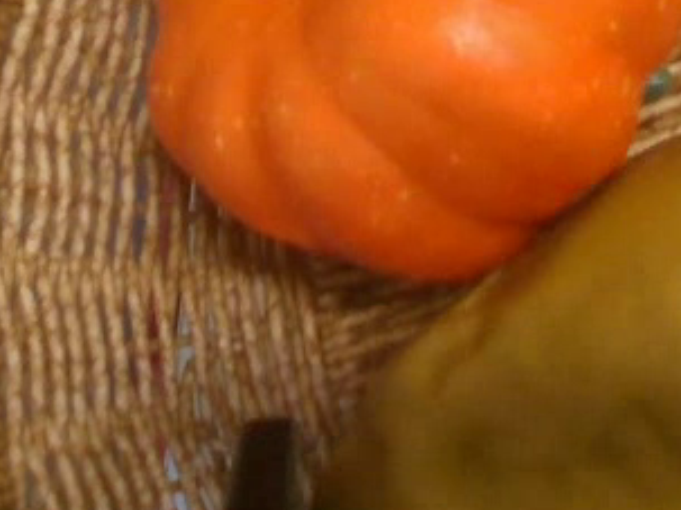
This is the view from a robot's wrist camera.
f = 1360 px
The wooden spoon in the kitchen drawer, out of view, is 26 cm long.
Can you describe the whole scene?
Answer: A shiny orange, ribbed fruit or vegetable rests on a coarse tan woven surface. Beside it is a blurry, smooth, yellowish-brown object, and a dark tip pokes in from the bottom edge.
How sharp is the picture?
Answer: Soft and somewhat blurry overall.
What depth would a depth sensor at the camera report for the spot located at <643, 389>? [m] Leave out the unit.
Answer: 0.17
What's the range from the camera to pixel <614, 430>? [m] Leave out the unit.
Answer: 0.17
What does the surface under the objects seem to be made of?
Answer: It seems to be made of woven tan cord or a similar coarse fiber.
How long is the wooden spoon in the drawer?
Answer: 26 cm
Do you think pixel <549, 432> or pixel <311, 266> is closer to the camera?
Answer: pixel <549, 432>
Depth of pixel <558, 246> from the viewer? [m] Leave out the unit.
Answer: 0.19
